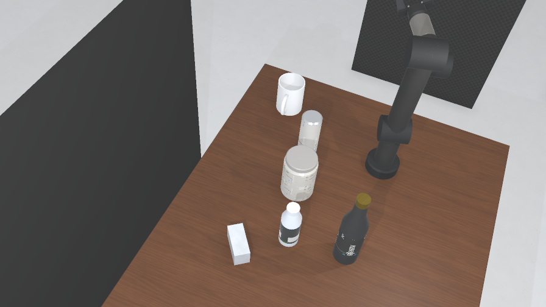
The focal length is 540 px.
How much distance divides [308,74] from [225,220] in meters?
1.747

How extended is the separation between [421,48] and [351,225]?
15.43 inches

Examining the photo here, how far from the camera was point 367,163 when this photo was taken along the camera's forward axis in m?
1.425

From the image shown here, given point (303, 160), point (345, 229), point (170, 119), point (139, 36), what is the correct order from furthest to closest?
point (170, 119) > point (139, 36) > point (303, 160) > point (345, 229)

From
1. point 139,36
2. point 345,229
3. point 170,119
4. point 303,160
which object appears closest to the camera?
point 345,229

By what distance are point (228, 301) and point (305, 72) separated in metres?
1.934

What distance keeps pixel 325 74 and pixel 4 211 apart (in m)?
2.057

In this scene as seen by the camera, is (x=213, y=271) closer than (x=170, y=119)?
Yes

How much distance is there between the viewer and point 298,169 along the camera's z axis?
4.157 ft

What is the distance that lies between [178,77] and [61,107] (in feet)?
1.903

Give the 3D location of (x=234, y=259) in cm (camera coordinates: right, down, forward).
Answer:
(-8.8, 24.2, 122.5)

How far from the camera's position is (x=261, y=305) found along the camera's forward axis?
3.896 ft

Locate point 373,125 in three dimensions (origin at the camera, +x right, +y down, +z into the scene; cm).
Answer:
(29.1, -8.0, 155.1)

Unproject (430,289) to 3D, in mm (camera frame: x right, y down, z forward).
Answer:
(363, 312, 1238)

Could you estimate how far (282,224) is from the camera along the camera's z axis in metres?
1.228

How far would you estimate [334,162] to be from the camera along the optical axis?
1457 millimetres

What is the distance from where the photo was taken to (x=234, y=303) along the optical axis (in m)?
1.186

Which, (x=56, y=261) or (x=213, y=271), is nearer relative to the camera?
(x=213, y=271)

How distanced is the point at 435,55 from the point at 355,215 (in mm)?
364

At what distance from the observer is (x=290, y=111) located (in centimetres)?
154.3

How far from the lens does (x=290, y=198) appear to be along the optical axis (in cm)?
135.8

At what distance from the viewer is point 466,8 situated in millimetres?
2446

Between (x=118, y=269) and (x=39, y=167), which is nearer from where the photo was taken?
(x=39, y=167)
